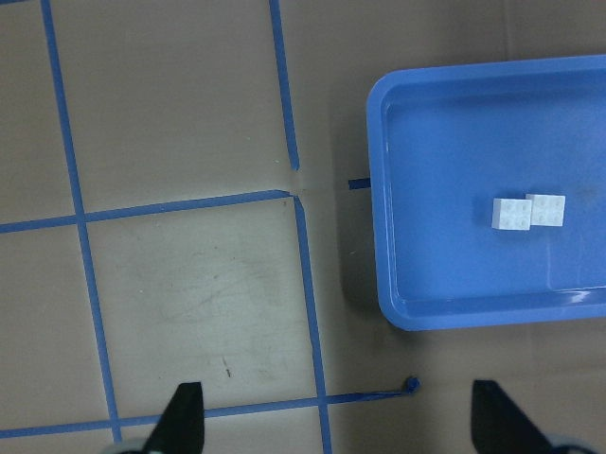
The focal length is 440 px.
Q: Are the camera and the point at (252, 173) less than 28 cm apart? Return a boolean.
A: False
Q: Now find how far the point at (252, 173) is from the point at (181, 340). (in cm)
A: 20.5
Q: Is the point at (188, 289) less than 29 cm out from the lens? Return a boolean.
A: False
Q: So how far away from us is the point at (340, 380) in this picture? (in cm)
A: 49.6
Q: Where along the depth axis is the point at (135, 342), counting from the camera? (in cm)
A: 49.5
